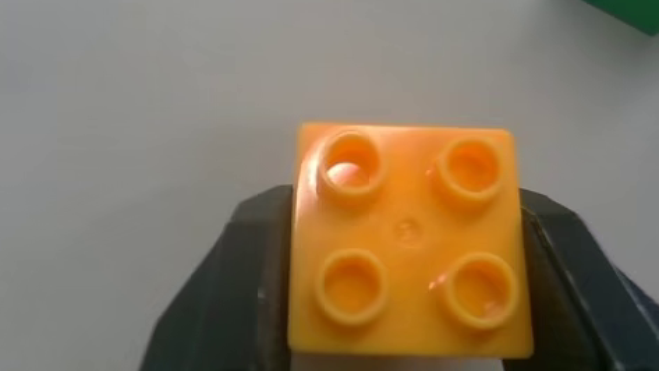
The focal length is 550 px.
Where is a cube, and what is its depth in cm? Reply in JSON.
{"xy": [408, 240], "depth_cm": 7.9}
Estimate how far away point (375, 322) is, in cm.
7.6
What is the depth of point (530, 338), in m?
0.074
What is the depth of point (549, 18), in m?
0.131
